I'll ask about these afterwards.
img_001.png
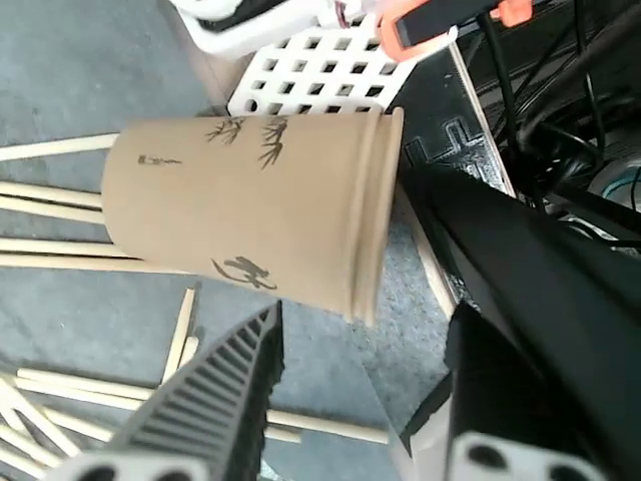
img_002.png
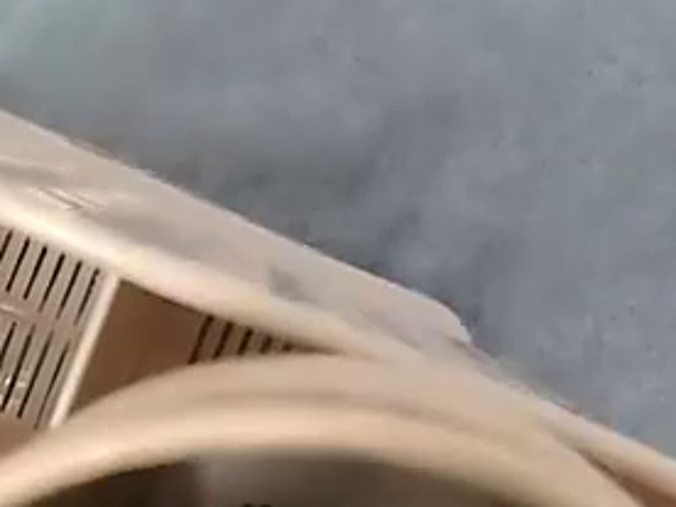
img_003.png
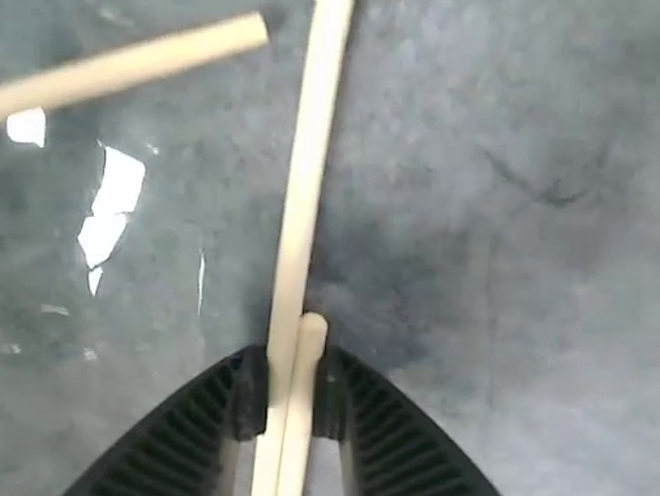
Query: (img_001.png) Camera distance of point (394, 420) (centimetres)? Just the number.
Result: 23.0
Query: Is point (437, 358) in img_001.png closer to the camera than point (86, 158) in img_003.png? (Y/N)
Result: N.
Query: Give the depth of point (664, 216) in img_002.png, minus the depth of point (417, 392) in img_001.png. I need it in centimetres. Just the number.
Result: 5.6
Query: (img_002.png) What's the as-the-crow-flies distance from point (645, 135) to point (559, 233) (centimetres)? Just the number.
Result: 3.4
